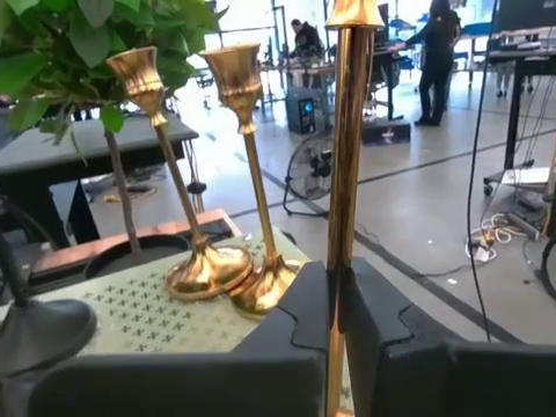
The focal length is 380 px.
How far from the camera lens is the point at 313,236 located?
2421 millimetres

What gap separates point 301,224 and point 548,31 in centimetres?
190.9

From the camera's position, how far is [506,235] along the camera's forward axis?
212.4cm

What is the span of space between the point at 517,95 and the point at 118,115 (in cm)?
283.6

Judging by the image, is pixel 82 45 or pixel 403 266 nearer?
pixel 82 45

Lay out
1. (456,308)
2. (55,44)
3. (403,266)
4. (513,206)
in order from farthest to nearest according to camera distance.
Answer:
1. (513,206)
2. (403,266)
3. (456,308)
4. (55,44)

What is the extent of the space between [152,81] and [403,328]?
22.2 cm

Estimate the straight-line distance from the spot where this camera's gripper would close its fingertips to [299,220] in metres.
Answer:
2.56

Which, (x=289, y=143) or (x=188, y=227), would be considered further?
(x=289, y=143)

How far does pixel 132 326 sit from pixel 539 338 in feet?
5.49

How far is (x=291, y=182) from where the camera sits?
2766 millimetres

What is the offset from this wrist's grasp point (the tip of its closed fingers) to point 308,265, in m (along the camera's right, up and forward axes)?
(-0.007, 0.004, -0.010)

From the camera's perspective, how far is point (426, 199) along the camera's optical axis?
2.72m

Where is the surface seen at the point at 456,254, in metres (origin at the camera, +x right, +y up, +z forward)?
(0.991, -0.254, 2.029)

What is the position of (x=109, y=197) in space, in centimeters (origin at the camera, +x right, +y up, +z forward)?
(-156.4, 10.1, 355.9)

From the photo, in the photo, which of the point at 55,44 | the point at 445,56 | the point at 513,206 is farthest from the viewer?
the point at 445,56

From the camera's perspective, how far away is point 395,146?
4.01 m

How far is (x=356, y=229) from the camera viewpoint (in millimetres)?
2433

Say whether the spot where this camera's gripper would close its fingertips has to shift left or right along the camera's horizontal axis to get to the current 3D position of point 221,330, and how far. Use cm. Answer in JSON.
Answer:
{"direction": "left", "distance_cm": 5.0}

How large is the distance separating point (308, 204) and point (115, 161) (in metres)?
2.51

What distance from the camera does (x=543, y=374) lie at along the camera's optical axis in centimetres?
3.4

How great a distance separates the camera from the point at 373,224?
248.8 cm

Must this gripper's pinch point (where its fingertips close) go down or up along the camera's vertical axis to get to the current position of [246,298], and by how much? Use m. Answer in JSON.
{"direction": "down", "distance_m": 0.040}

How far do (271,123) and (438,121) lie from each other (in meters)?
2.28

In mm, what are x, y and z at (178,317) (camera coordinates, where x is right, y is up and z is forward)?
(-65, -73, 252)

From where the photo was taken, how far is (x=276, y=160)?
3932 millimetres

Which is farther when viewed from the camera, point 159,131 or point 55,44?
point 55,44
